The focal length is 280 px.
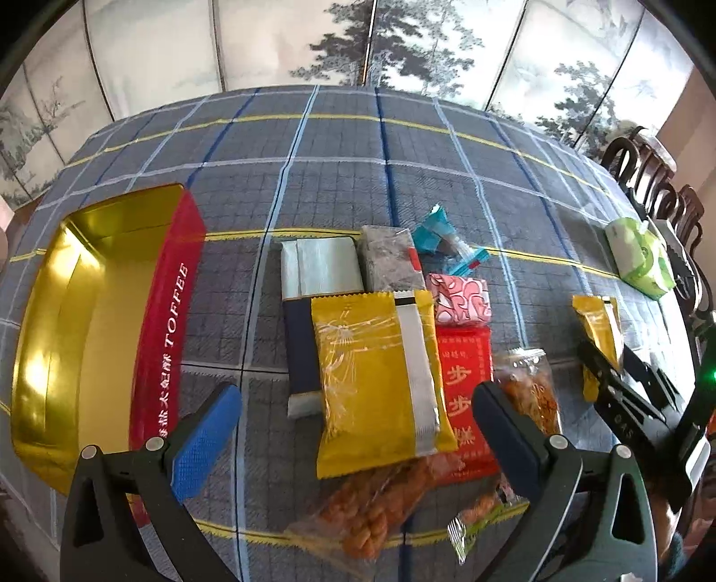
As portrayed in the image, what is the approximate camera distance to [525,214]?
261 mm

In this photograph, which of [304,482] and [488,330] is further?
[488,330]

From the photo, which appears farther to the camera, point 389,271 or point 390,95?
point 390,95

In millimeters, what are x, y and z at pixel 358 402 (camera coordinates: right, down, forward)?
(1, 48, 129)

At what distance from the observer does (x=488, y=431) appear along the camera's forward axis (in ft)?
0.28

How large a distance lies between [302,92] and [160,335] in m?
0.42

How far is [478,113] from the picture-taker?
38.5 cm

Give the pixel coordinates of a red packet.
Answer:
(466,394)

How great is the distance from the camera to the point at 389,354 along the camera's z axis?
141mm

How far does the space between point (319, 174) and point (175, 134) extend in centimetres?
26.2

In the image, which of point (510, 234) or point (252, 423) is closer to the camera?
point (252, 423)

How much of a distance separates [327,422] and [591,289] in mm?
306

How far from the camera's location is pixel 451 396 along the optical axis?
15.6 cm

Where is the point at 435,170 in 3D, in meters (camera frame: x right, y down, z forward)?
(0.087, -0.149, 0.272)

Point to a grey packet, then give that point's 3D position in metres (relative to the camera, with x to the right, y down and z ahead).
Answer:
[392,258], at (0.023, -0.031, 0.179)

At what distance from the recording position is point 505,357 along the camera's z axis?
7.05 inches

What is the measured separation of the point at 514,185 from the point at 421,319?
0.868ft

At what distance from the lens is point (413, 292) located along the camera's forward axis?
165 mm

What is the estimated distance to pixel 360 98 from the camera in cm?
34.8

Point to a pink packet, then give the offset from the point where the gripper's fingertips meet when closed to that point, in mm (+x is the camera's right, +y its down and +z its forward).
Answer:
[459,298], offset (68, -39, 43)
